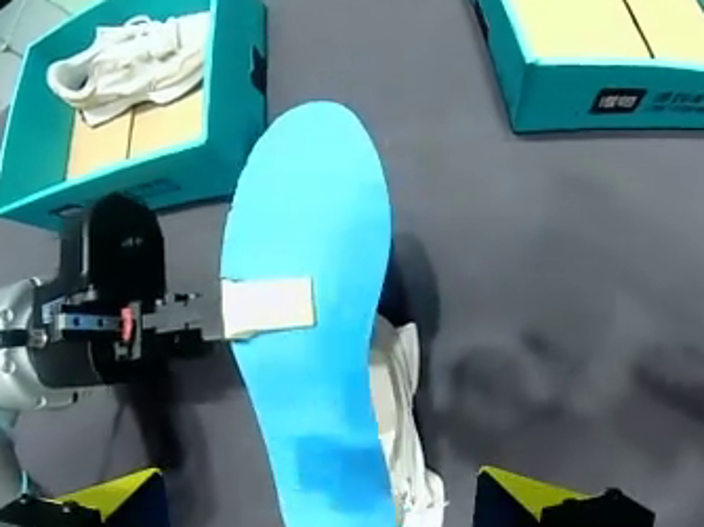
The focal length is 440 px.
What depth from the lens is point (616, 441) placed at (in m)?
0.384

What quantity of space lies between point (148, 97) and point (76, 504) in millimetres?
613

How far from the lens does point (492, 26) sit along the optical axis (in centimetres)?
41.8

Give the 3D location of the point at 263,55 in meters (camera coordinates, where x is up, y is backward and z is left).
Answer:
(0.282, -0.544, 0.112)

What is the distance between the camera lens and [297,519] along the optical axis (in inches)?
7.89

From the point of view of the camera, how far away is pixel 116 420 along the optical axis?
53.1 centimetres

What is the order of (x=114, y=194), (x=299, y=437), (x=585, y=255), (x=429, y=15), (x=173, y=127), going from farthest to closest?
(x=173, y=127) → (x=429, y=15) → (x=585, y=255) → (x=114, y=194) → (x=299, y=437)

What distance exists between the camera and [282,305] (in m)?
0.195

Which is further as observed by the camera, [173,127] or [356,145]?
[173,127]

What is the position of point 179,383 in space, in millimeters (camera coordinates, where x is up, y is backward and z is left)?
(-147, -513, 216)

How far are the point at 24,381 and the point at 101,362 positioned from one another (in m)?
0.086

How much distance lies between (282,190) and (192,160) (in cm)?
24.6

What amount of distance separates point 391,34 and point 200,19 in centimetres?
24.7

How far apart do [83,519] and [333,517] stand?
0.165 metres

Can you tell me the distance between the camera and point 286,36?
0.552 metres

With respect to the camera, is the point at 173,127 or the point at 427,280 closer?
the point at 427,280

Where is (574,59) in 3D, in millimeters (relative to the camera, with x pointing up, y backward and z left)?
(177, -317, -189)

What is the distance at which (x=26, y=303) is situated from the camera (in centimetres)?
23.6

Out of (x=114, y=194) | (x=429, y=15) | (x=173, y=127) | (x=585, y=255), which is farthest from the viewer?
(x=173, y=127)

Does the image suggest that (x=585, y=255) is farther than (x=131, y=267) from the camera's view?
Yes

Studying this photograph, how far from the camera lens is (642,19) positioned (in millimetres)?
431

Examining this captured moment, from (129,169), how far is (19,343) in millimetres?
269

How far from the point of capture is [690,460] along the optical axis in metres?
0.354
